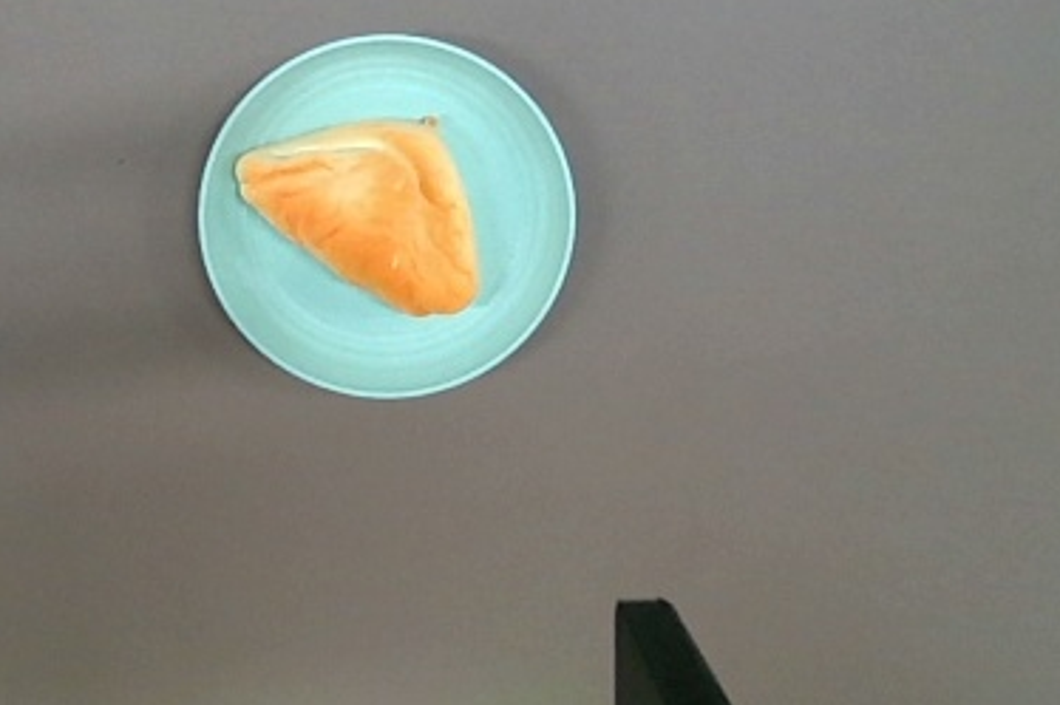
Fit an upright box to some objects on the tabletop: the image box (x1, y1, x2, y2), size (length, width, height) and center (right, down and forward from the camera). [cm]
light green plate: [198, 34, 575, 399], [19.6, 19.4, 1.8], [-7.6, -7.1, 58.4] cm

